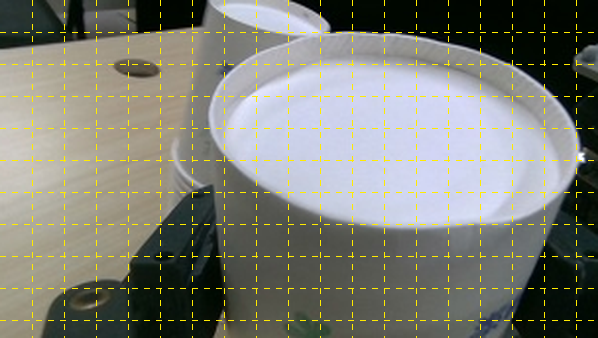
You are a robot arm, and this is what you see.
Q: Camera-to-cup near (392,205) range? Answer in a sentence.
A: The camera is 5.8cm from the cup near (392,205).
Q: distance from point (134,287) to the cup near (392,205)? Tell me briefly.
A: Estimated: 4.4cm.
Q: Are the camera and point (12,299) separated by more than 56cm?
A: no
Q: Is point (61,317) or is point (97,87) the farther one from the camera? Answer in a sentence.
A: Point (97,87) is the more distant one.
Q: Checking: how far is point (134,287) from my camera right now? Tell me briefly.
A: Approximately 7.0cm.
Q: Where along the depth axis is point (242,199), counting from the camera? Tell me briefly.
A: Estimated at 6.0cm.
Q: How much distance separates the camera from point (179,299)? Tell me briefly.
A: Depth: 7.0cm.
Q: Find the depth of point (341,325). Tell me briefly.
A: Estimated at 6.0cm.
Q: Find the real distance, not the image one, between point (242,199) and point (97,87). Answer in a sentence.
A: The distance is about 44.6cm.
